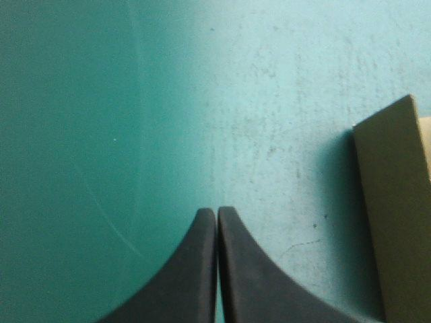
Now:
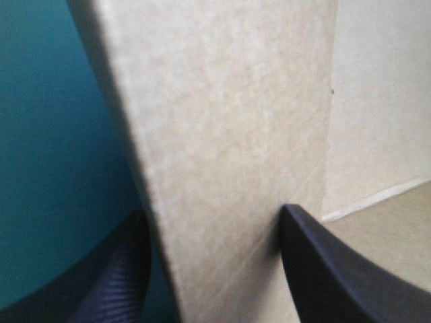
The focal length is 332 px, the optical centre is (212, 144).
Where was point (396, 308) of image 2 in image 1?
on the gripper
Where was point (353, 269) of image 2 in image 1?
on the gripper
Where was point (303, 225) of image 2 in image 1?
on the gripper
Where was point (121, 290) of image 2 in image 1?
on the gripper
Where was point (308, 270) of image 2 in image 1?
on the gripper
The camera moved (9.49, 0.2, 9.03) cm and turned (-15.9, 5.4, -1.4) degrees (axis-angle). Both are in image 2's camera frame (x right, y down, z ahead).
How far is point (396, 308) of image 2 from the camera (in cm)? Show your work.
Match in image 1: it moves with the camera, so can't triangulate
Estimated depth ≈ 6.0 cm
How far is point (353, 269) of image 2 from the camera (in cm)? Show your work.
Match in image 1: it moves with the camera, so can't triangulate
Estimated depth ≈ 7.7 cm
